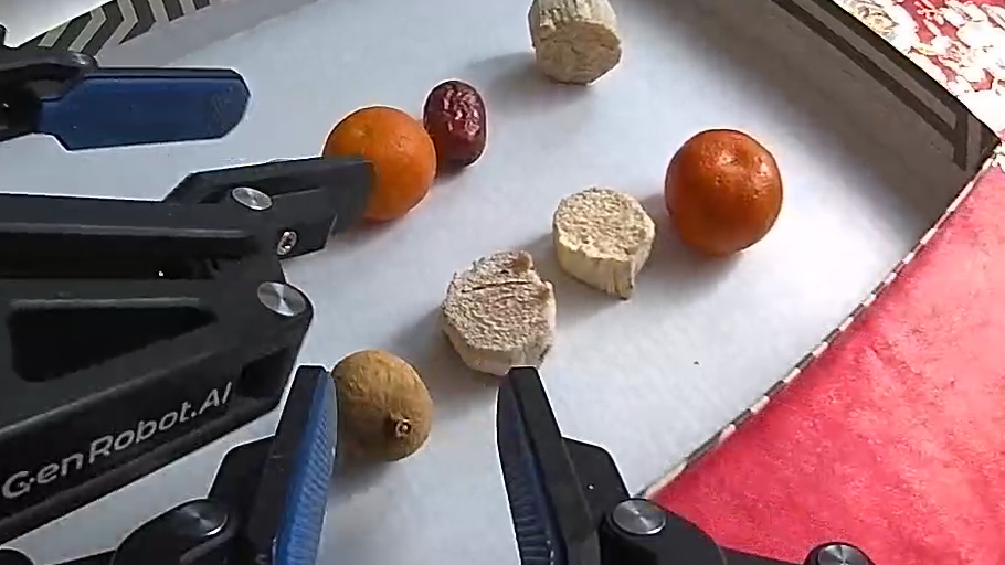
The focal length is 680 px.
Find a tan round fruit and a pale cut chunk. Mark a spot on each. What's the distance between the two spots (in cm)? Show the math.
Tan round fruit: pixel (383, 402), depth ≈ 13.8 cm
Pale cut chunk: pixel (499, 312), depth ≈ 15.3 cm
Gap across the image ≈ 3.1 cm
Depth gap = 15.3 − 13.8 = 1.5 cm
Distance = √(gap across the image² + depth gap²) = √(3.1² + 1.5²) = 3.4 cm
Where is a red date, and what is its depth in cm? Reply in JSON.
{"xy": [456, 108], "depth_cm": 19.8}
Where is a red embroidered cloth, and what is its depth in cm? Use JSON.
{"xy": [965, 452], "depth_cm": 13.1}
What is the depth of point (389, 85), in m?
0.232
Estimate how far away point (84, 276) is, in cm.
8.6
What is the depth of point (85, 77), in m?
0.133
